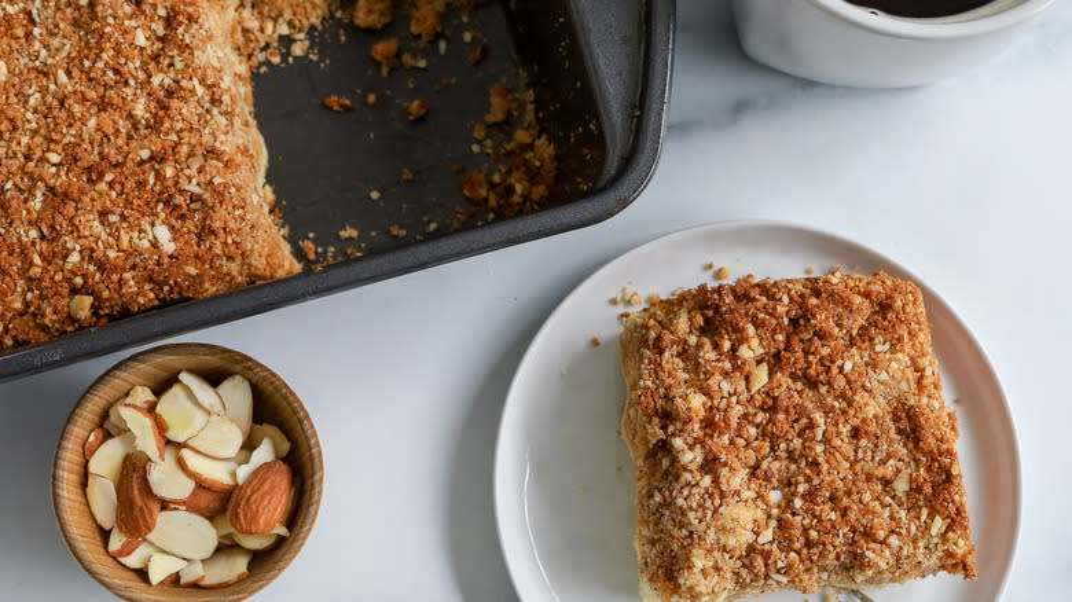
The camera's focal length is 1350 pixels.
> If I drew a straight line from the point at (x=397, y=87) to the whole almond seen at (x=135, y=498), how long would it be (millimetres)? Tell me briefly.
~139 mm
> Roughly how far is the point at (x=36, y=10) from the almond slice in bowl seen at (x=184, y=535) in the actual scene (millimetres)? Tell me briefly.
About 147 mm.
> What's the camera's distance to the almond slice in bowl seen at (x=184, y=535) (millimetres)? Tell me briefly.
Roughly 369 mm from the viewpoint.
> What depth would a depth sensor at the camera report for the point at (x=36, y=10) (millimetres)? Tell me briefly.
Depth: 358 mm.
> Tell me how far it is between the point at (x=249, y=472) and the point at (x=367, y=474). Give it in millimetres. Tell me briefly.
About 40 mm apart.
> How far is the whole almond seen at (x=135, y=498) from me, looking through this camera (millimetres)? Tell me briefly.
Close to 363 mm.
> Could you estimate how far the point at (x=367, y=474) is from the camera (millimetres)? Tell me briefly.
Close to 399 mm.
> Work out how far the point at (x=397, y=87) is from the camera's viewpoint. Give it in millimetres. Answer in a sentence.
The point at (x=397, y=87) sits about 399 mm away.
